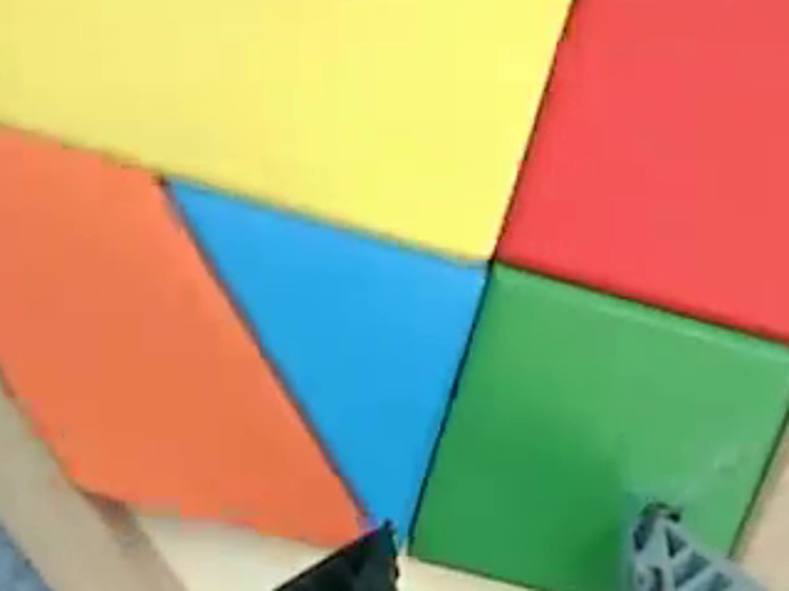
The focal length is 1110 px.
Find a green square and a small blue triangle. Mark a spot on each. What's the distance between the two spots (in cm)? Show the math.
Green square: at (594, 436), depth ≈ 12.2 cm
Small blue triangle: at (347, 335), depth ≈ 11.9 cm
Gap in the image plane ≈ 2.9 cm
Depth gap = 12.2 - 11.9 = 0.3 cm
Total distance = √(gap in the image plane² + depth gap²) = √(2.9² + 0.3²) = 2.9 cm
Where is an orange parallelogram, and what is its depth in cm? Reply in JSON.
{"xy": [90, 325], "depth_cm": 11.8}
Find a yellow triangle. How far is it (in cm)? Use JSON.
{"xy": [288, 28], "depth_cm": 10.8}
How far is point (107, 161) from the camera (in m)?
0.112
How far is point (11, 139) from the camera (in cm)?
11.2
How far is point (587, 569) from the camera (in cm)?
12.9
